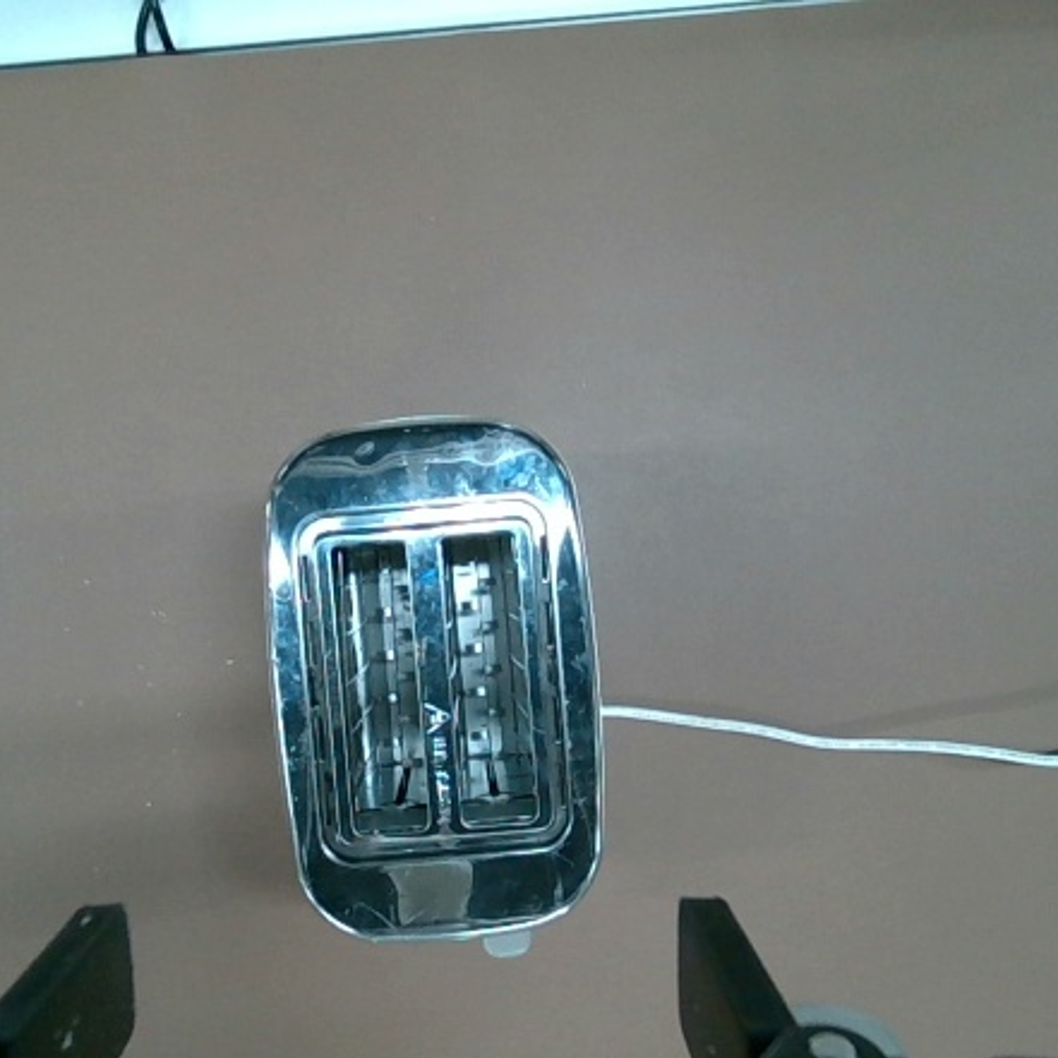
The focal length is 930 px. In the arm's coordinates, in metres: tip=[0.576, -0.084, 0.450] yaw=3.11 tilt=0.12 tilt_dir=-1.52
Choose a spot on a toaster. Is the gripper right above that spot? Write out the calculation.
Toaster: pixel (433, 696)
Where the gripper would land: (445, 706)
Offset right in the picture ≈ -0.006 m
Offset up in the picture ≈ 0.004 m
Picture right, in the arm's axes = (cos(yaw), sin(yaw)) = (cos(3.11), sin(3.11)) = (-1.000, 0.032)
Picture up, in the arm's axes = (-sin(yaw), cos(yaw)) = (-0.032, -1.000)
Move = offset right · picture right + offset up · picture up = -0.006 · (-1.000, 0.032) + 0.004 · (-0.032, -1.000) = (0.006, -0.004) m
Target = tip + move = (0.576, -0.084) + (0.006, -0.004) = (0.582, -0.088) m
Length of the move = √(0.006² + (-0.004)²) = 0.007 m
Lined up (within 0.02 m)? 0.007 < 0.02, so yes
